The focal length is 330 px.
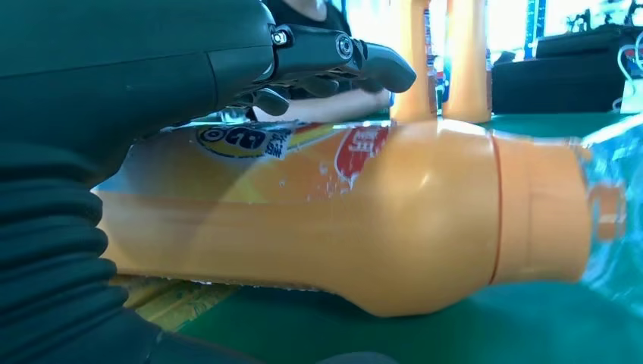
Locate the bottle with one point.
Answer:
(364, 219)

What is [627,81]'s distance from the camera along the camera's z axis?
1.634 ft
